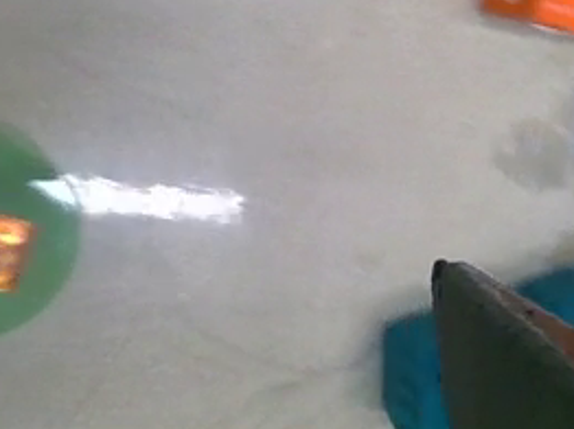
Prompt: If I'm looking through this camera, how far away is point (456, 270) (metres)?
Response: 0.137 metres

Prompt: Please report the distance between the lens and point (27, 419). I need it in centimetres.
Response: 23.1 centimetres

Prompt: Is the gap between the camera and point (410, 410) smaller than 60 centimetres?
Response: Yes

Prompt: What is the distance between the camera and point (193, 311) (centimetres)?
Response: 24.6 centimetres

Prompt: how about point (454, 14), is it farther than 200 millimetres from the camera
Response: Yes

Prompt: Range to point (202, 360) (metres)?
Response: 0.253 metres

